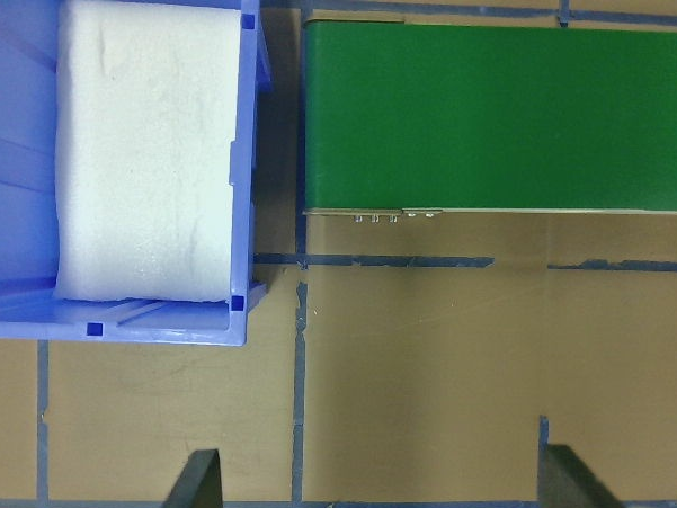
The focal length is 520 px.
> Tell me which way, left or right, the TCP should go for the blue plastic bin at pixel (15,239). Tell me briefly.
Left, as far as I can tell.
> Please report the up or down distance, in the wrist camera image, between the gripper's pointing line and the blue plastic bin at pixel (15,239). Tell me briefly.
The blue plastic bin at pixel (15,239) is 5.5 cm up.
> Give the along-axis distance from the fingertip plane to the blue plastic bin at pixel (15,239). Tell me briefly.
Around 24.7 cm to go.
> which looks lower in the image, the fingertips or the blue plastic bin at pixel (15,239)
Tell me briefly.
In the image, the fingertips appear lower than the blue plastic bin at pixel (15,239).
